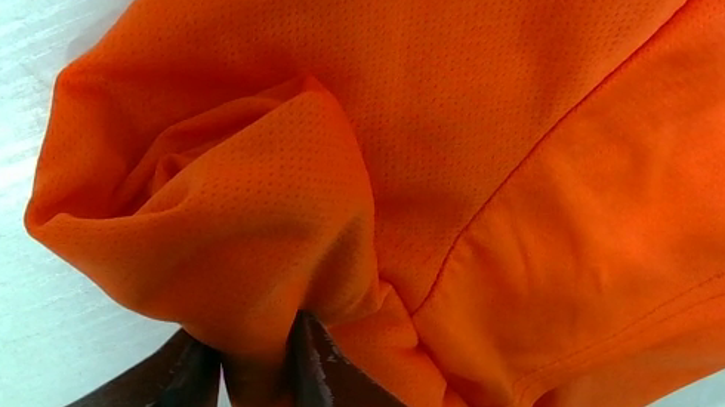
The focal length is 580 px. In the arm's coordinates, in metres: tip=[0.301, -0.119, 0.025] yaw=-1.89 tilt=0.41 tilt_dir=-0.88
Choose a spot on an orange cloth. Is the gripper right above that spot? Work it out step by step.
Orange cloth: pixel (446, 125)
Spot straight below the gripper: (257, 322)
Gap right in the picture ≈ 0.049 m
Gap up in the picture ≈ 0.047 m
Picture right, in the arm's axes = (cos(yaw), sin(yaw)) = (cos(-1.89), sin(-1.89)) = (-0.314, -0.949)
Picture up, in the arm's axes = (-sin(yaw), cos(yaw)) = (0.949, -0.314)
Move = gap right * picture right + gap up * picture up = 0.049 * (-0.314, -0.949) + 0.047 * (0.949, -0.314) = (0.029, -0.061) m
Goal = tip + move = (0.301, -0.119) + (0.029, -0.061) = (0.330, -0.180) m
Distance to move = sqrt(0.029^2 + (-0.061)^2) = 0.068 m
Lined up (within 0.02 m)? 0.068 >= 0.02, so no
